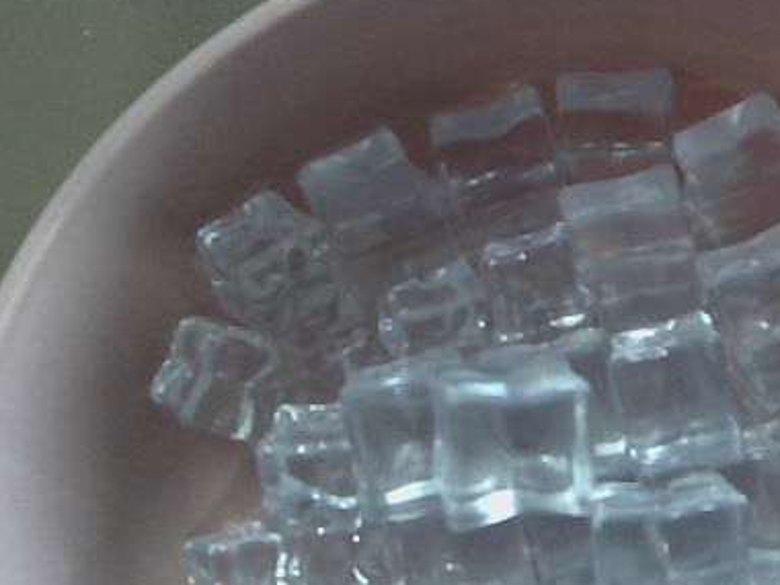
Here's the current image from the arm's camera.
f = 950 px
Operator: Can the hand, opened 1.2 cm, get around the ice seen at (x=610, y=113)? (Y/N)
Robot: N.
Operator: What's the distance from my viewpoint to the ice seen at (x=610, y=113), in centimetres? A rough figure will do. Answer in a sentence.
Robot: Measured from the camera, the ice seen at (x=610, y=113) is 19 cm away.
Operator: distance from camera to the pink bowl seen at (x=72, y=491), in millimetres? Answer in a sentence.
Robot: The z-distance from the camera to the pink bowl seen at (x=72, y=491) is 165 mm.
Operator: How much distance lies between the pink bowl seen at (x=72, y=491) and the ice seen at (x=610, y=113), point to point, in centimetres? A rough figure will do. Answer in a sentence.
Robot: A string stretched from the pink bowl seen at (x=72, y=491) to the ice seen at (x=610, y=113) would measure 12 cm.
